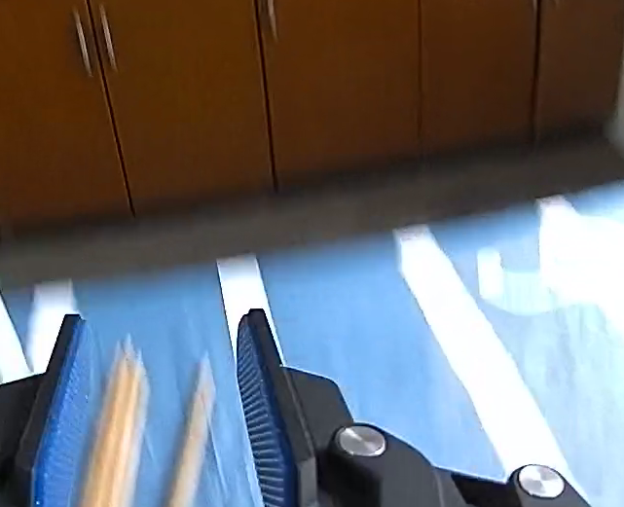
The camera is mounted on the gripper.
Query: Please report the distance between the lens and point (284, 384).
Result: 0.10 m or so.
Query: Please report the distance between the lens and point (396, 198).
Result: 1.62 m or so.
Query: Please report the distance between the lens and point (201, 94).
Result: 1.38 m or so.
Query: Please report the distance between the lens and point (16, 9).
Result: 1.13 m or so.
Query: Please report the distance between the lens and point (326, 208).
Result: 1.60 m or so.
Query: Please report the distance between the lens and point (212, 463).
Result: 0.31 m or so.
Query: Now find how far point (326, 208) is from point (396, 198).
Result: Best guess: 0.20 m.
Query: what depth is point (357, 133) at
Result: Somewhere near 1.56 m.
